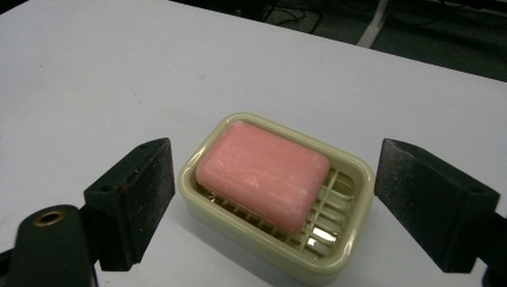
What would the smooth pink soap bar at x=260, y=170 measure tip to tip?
~75 millimeters
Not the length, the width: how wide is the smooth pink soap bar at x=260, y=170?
~52 millimeters
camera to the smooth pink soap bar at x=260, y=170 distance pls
~164 millimeters
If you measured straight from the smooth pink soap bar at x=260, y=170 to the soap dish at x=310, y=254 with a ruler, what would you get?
~58 millimeters
